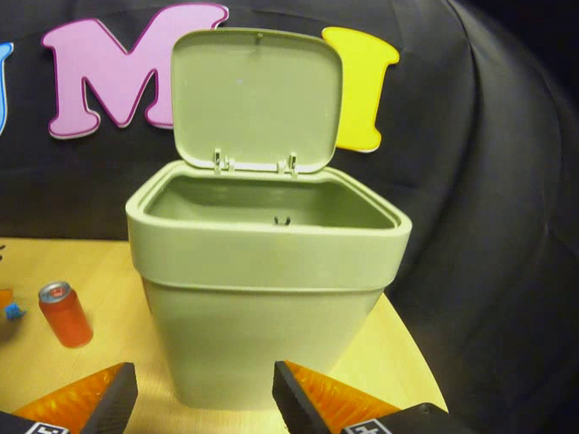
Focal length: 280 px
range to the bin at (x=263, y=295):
15.9cm
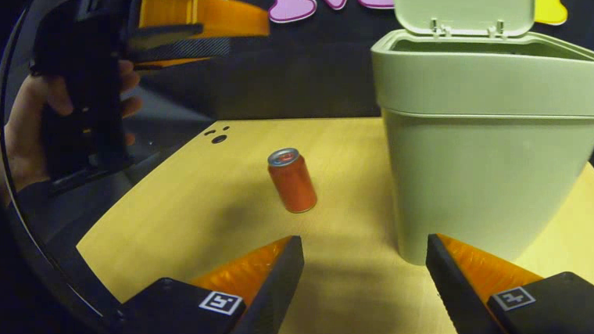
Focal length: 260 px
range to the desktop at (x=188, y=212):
53.0cm
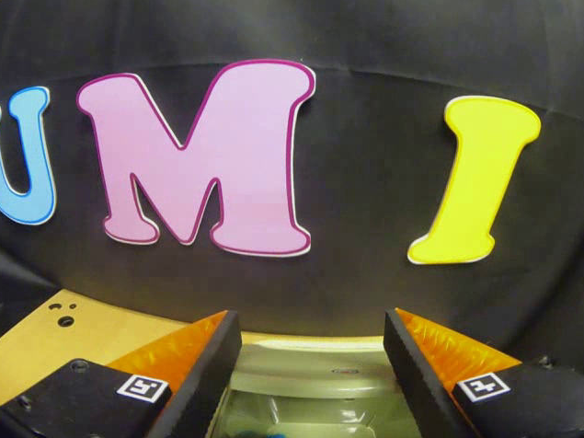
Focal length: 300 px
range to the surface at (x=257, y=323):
58.0cm
